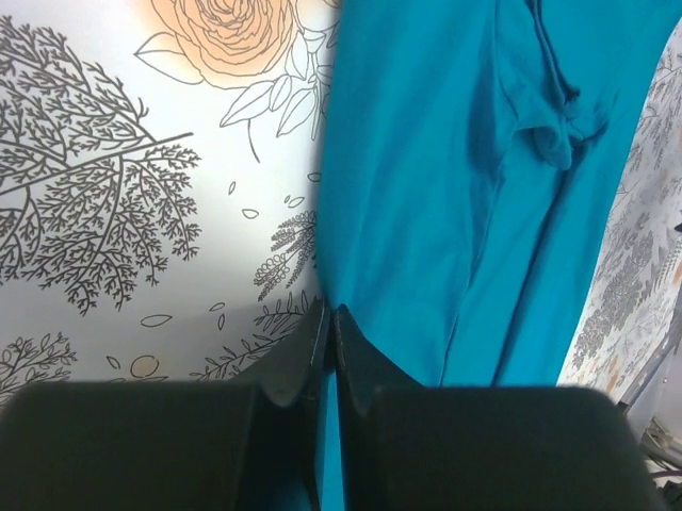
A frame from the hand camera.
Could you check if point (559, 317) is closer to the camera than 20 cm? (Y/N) N
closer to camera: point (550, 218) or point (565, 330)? point (550, 218)
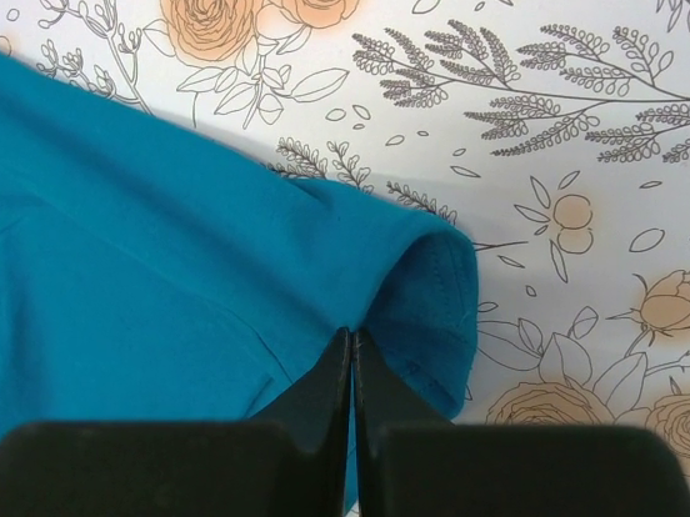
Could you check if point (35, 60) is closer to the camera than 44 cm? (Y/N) Y
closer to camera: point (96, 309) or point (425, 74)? point (425, 74)
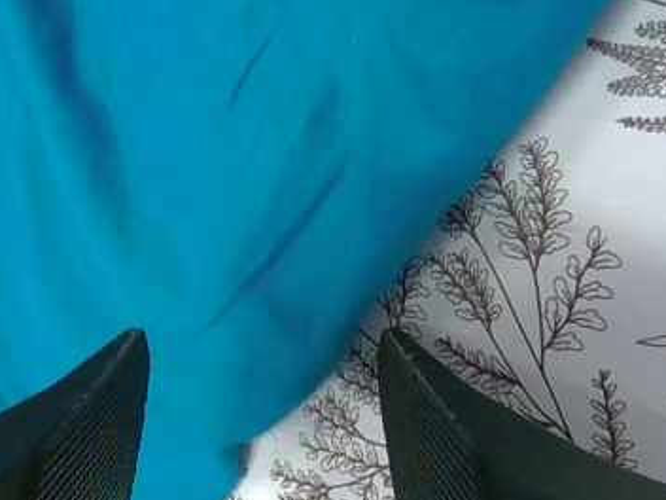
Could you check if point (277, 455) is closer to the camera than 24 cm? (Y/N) Y
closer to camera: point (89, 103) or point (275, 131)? point (275, 131)
